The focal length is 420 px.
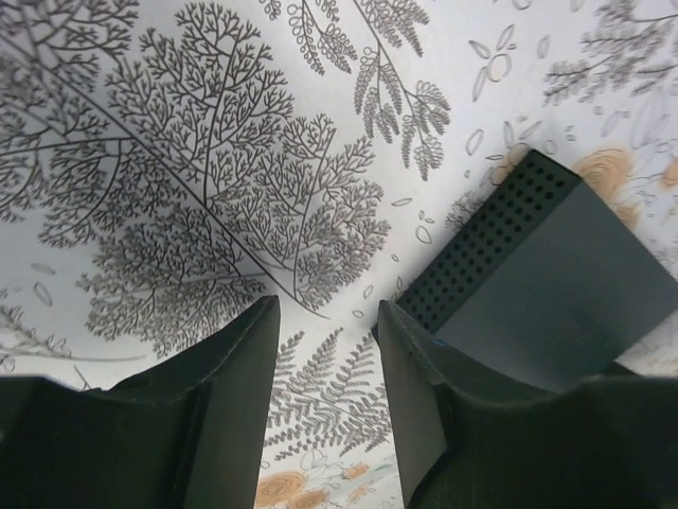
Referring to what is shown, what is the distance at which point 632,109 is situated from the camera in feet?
0.522

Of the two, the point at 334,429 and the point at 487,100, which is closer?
the point at 487,100

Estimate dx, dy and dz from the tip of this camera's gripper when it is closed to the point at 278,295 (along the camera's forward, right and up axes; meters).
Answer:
(0.005, -0.018, 0.004)

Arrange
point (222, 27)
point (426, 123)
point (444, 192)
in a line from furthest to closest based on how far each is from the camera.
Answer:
point (444, 192), point (426, 123), point (222, 27)

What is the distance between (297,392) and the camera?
198mm

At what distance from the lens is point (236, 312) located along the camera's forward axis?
153 millimetres

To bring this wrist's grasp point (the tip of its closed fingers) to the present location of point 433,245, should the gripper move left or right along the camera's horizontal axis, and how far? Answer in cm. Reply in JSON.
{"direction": "right", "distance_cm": 4.3}

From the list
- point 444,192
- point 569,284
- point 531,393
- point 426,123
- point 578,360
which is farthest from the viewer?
point 578,360

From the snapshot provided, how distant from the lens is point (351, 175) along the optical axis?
134mm

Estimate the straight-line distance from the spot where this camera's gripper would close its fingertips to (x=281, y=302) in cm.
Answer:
1.9

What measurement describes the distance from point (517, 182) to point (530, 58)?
0.042 metres

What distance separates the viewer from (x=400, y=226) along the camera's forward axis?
0.506 feet

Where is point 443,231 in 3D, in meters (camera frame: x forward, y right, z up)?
(0.164, 0.044, 0.011)

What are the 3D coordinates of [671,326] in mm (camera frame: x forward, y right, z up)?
(315, 261, -52)

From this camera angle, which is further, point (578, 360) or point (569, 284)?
point (578, 360)

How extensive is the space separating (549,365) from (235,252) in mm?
174

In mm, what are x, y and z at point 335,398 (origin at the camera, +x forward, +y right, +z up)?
(212, 2, -71)

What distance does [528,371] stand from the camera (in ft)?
0.690

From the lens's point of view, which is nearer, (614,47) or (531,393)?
(531,393)

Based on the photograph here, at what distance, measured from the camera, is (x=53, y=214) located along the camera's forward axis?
109 mm

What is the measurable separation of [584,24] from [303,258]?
0.117 m

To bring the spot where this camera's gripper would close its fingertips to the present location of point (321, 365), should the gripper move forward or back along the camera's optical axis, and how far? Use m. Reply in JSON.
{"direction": "forward", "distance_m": 0.041}

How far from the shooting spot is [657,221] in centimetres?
21.4

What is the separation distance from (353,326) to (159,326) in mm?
79

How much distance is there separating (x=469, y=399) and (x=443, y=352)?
0.107 ft

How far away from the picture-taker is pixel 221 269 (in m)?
0.139

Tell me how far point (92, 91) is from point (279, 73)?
0.045 meters
